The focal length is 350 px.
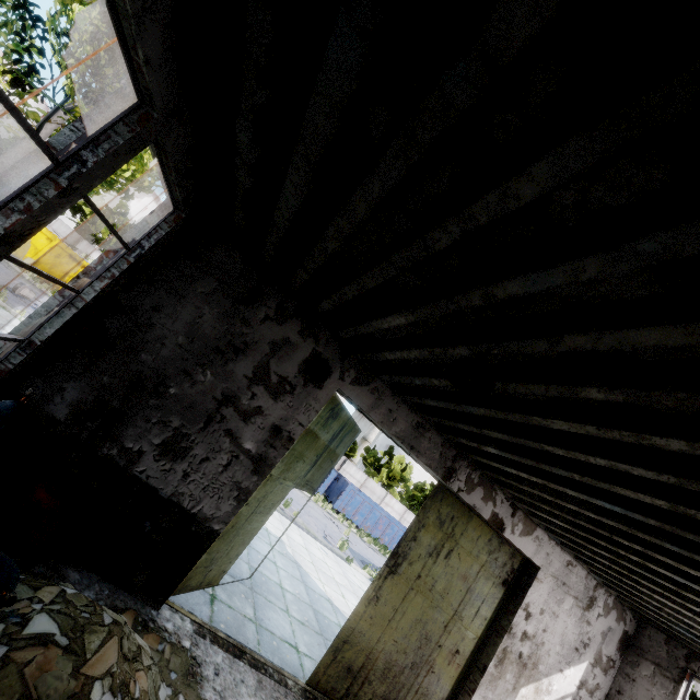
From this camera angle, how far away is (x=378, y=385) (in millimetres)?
5938

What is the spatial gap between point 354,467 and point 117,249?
1276 inches

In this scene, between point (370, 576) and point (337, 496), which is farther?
point (337, 496)

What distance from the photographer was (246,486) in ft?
16.9

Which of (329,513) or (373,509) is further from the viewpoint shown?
(373,509)

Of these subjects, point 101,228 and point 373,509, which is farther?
point 101,228

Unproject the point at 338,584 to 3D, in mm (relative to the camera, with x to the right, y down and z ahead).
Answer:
(-386, 7881, 11758)

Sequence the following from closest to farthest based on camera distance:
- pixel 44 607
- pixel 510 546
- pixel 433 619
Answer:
1. pixel 44 607
2. pixel 433 619
3. pixel 510 546

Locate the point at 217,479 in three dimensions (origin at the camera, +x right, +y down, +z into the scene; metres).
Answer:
(-1.91, 1.86, 5.03)

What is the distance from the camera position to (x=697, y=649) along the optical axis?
6531 mm

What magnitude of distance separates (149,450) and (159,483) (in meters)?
0.49

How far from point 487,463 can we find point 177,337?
5213mm

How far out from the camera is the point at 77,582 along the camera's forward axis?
4191 millimetres

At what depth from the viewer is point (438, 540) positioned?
6512mm

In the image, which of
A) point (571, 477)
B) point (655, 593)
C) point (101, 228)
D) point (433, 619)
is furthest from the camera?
point (101, 228)

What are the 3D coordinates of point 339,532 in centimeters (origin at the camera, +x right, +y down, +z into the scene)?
(-61, 1069, 2055)

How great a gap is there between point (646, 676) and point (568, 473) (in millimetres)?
7121

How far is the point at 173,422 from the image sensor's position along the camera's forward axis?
4871 millimetres

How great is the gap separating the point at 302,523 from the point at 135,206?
60438 mm

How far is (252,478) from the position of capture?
5.19 m

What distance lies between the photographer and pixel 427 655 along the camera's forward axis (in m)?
6.33

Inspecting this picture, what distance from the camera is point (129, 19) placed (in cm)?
203

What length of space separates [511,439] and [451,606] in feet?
14.3
